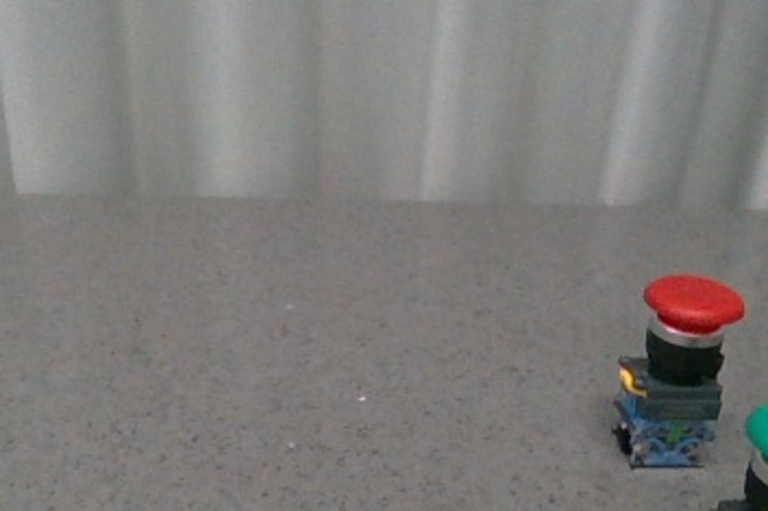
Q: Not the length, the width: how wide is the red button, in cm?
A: 3.6 cm
